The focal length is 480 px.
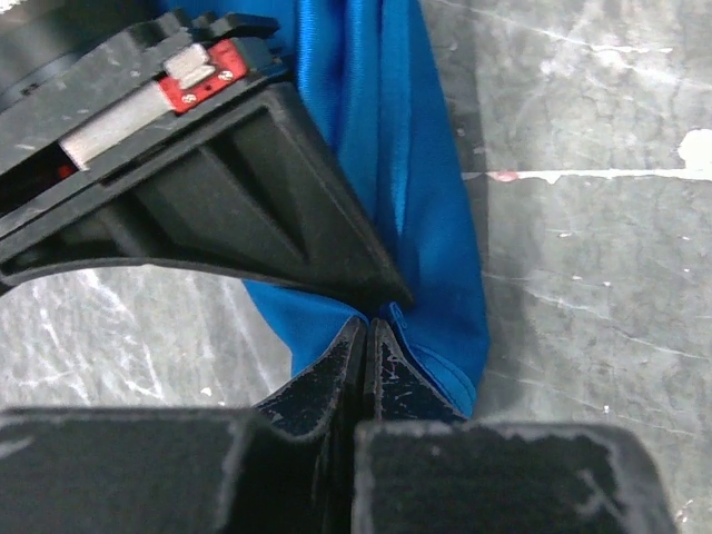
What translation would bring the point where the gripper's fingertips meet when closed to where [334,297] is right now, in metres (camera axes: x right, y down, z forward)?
(-0.012, -0.008, 0.009)

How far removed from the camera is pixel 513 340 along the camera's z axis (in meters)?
0.16

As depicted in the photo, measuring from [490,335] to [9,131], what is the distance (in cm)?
14.3

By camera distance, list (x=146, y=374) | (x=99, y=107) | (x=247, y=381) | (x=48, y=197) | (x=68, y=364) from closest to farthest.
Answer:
1. (x=99, y=107)
2. (x=48, y=197)
3. (x=247, y=381)
4. (x=146, y=374)
5. (x=68, y=364)

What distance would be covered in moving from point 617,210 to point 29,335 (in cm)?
34.2

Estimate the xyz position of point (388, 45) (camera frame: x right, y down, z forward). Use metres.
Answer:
(0.011, -0.071, 0.153)

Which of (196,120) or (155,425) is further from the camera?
(196,120)

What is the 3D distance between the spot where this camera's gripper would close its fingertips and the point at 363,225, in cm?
3.2

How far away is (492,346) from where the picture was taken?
0.525 ft

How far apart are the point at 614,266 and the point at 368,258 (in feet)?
0.24

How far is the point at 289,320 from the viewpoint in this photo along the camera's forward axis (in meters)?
0.16

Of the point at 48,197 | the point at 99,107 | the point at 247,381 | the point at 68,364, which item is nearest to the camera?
the point at 99,107

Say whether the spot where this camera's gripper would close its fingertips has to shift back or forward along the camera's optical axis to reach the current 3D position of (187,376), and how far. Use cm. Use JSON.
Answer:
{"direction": "forward", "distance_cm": 9.3}

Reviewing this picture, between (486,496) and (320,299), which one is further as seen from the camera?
(320,299)

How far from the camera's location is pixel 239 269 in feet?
0.49

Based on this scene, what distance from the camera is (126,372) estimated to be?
267 millimetres

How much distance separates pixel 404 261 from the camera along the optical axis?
15.5cm

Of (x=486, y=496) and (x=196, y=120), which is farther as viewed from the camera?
(x=196, y=120)

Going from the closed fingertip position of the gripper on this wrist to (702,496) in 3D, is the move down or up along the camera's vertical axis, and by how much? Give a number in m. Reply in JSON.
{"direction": "down", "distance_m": 0.048}

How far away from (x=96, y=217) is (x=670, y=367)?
6.71 inches

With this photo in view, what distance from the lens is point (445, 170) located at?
0.510 feet

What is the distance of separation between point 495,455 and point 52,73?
132 millimetres

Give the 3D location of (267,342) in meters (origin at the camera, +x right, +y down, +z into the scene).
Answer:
(-0.038, 0.033, 0.213)

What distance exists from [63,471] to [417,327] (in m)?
0.12

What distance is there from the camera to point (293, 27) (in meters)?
0.16

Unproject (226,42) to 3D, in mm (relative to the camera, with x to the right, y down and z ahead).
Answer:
(-28, -49, 106)

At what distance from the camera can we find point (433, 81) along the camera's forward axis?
0.506 feet
